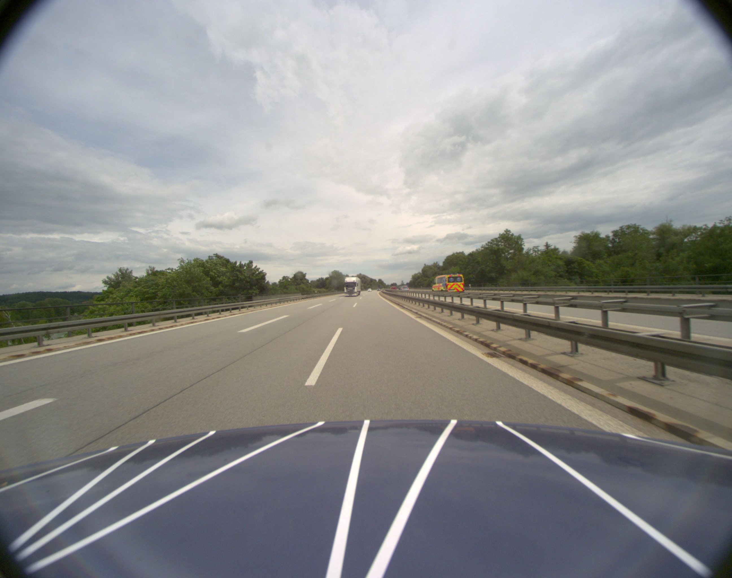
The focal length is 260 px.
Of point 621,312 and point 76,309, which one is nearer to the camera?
point 621,312

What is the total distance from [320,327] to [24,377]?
25.4 ft

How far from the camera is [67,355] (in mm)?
7108

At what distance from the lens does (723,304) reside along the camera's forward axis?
1142cm

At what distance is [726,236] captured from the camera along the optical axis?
4003 cm

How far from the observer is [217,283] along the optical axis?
54207 millimetres

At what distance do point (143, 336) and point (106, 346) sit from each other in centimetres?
164

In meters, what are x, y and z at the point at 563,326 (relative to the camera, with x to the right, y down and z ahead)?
(5.23, 0.92, 6.85)

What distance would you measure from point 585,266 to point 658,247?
3979 cm

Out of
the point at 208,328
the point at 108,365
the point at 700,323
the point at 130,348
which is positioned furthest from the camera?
the point at 208,328

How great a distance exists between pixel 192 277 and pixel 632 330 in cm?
5019

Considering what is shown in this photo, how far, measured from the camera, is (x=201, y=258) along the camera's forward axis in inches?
2008

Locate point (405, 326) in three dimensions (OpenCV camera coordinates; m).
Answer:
(1.57, 1.44, 10.67)

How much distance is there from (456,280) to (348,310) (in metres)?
10.9

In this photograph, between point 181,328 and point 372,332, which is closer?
point 372,332

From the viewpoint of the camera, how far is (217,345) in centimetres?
808

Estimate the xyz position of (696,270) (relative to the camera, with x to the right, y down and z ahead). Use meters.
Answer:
(55.65, -3.59, 43.48)

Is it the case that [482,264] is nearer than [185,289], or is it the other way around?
[185,289]

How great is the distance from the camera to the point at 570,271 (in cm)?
5823

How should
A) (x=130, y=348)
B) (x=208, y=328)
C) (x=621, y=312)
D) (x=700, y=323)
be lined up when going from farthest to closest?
1. (x=208, y=328)
2. (x=130, y=348)
3. (x=621, y=312)
4. (x=700, y=323)

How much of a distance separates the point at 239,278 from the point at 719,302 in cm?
5208

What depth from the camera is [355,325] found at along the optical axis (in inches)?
448

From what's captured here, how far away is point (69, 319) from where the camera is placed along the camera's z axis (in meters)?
9.09
